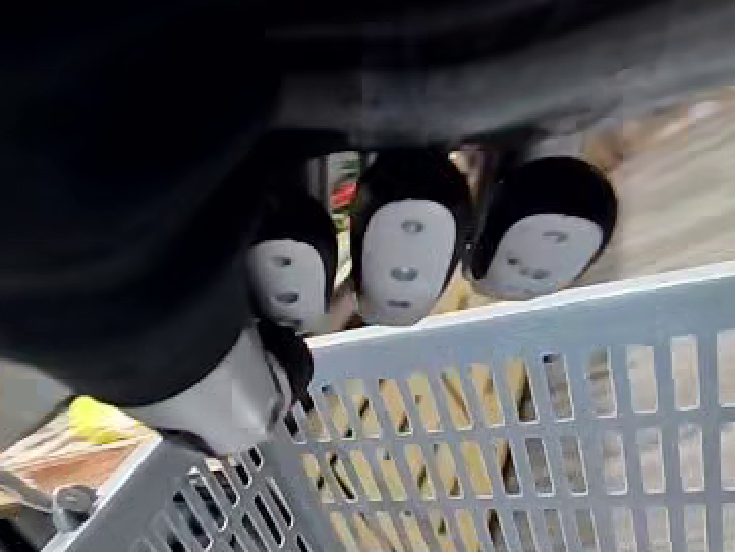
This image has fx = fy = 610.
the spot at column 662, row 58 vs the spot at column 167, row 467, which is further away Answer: spot at column 167, row 467
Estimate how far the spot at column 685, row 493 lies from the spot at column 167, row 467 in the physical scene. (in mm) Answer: 225
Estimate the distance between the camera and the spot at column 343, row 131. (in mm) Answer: 73
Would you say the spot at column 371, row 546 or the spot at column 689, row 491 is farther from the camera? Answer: spot at column 371, row 546
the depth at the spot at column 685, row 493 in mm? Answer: 285
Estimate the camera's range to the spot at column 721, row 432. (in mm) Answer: 256
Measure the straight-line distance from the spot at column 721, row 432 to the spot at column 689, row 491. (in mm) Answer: 43
